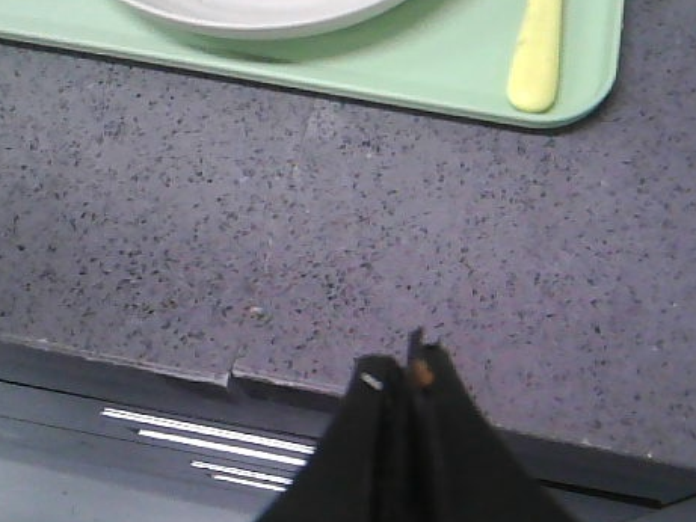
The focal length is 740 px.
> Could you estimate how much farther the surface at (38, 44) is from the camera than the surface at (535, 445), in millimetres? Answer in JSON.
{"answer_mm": 82}
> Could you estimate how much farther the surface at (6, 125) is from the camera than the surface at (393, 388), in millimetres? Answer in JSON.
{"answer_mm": 246}
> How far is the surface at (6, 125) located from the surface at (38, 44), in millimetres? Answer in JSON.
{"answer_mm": 47}
